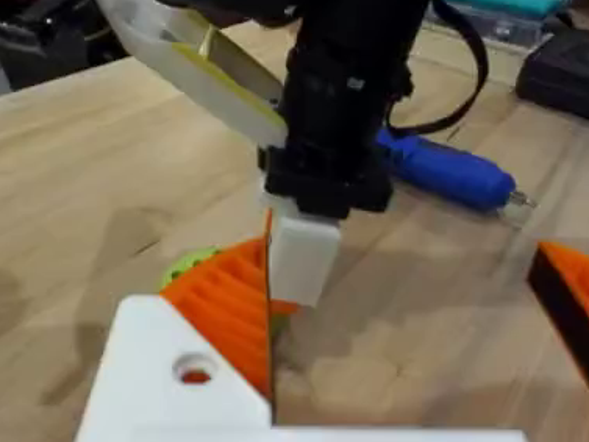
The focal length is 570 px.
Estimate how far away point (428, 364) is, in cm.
37.8
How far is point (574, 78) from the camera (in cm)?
74.3
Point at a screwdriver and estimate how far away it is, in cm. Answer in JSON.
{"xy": [447, 171], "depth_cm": 53.8}
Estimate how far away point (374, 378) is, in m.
0.363
